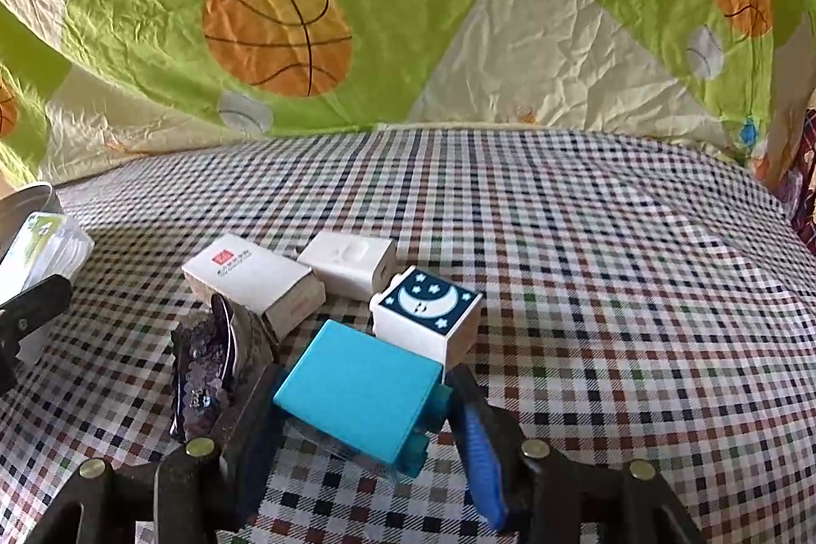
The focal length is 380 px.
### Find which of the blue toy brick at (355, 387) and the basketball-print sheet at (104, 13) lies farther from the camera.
the basketball-print sheet

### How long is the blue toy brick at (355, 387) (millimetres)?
43 mm

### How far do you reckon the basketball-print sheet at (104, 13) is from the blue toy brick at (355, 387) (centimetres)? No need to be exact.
48 cm

